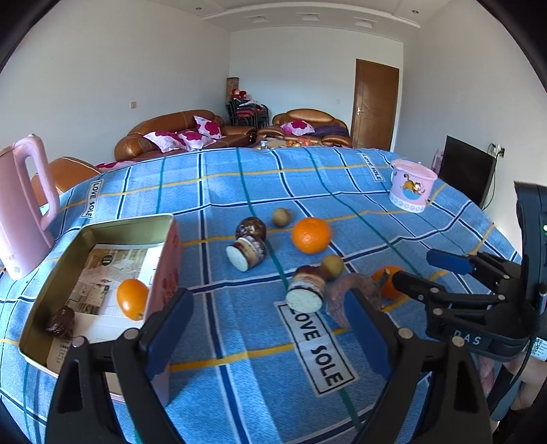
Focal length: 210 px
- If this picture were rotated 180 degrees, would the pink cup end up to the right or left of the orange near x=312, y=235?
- Left
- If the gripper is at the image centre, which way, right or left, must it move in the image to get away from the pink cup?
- Left
